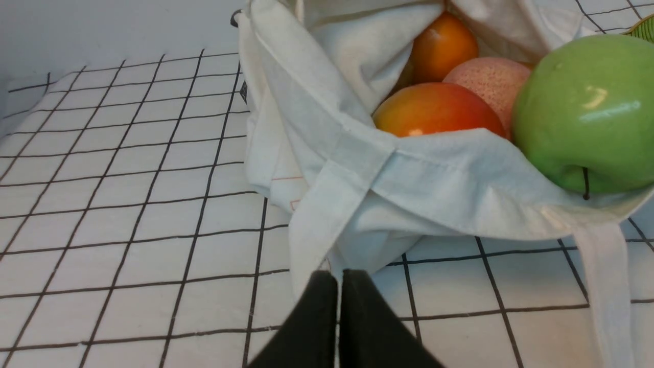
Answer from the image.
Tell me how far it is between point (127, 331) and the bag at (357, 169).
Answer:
roughly 6.8 inches
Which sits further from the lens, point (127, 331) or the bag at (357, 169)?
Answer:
point (127, 331)
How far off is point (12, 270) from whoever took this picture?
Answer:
roughly 12.4 inches
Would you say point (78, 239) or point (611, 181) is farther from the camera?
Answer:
point (78, 239)
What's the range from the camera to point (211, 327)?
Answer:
roughly 10.5 inches
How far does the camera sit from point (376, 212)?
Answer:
roughly 8.3 inches
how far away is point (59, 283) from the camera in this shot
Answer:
roughly 11.9 inches
